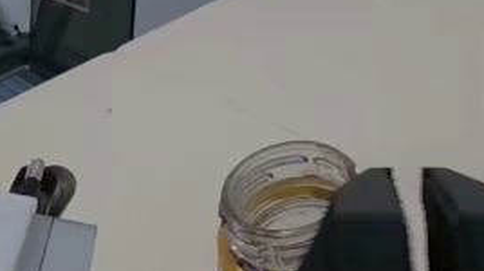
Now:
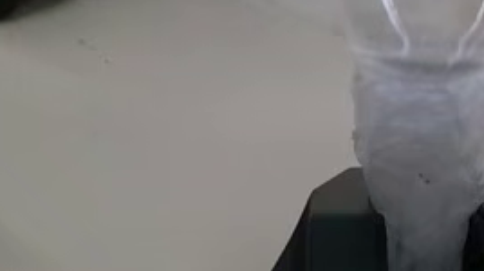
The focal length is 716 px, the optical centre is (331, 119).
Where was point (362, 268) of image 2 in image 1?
on the gripper
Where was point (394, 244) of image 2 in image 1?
on the gripper
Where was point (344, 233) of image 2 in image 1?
on the gripper
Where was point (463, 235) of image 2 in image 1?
on the gripper
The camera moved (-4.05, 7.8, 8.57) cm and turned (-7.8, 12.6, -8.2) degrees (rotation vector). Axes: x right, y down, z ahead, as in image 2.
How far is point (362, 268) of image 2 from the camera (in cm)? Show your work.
Match in image 1: it moves with the camera, so can't triangulate
Depth by eye ≈ 6.8 cm
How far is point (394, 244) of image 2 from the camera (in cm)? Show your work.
Match in image 1: it moves with the camera, so can't triangulate
Depth by eye ≈ 7.7 cm
